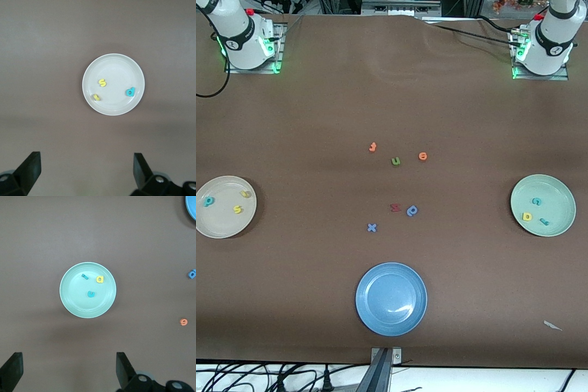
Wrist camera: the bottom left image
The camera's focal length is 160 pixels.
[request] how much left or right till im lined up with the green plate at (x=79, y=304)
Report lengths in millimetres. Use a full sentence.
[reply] Measured sideways from the fingers, the position of the green plate at (x=79, y=304) is 7 mm right.
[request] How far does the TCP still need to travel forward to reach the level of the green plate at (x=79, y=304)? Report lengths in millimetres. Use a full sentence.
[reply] The green plate at (x=79, y=304) lies ahead of the gripper tips, along the gripper axis, by 412 mm.
